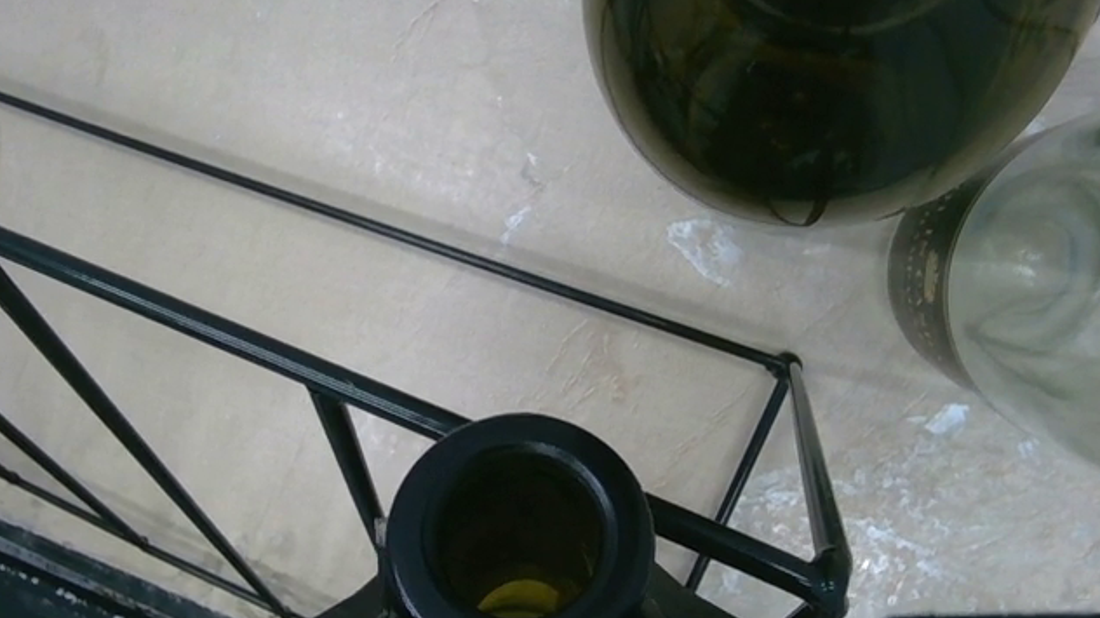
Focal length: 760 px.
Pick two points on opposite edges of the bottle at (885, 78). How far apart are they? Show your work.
Actual size ≈ 6.5 cm
Endpoints: (597, 78), (1060, 78)
Size in the image = 1060 − 597 = 463 px
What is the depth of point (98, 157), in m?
0.372
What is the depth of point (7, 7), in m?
0.373
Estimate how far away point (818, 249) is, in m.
0.290
